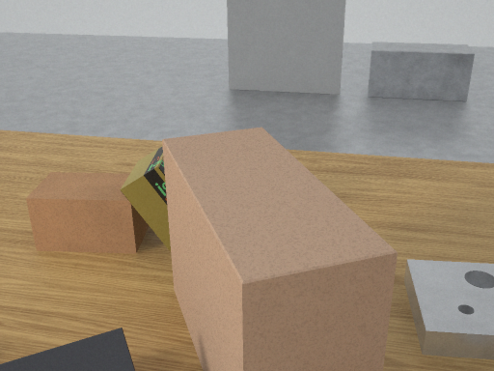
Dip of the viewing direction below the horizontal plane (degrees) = 25
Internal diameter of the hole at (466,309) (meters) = 0.010
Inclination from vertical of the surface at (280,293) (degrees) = 0
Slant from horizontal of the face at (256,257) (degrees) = 0
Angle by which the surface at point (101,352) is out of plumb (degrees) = 61
